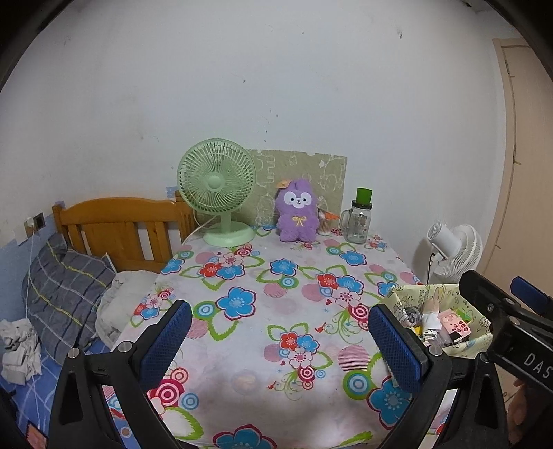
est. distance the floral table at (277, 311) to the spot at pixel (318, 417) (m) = 0.228
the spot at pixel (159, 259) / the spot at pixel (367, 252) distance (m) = 0.831
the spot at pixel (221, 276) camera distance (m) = 0.504
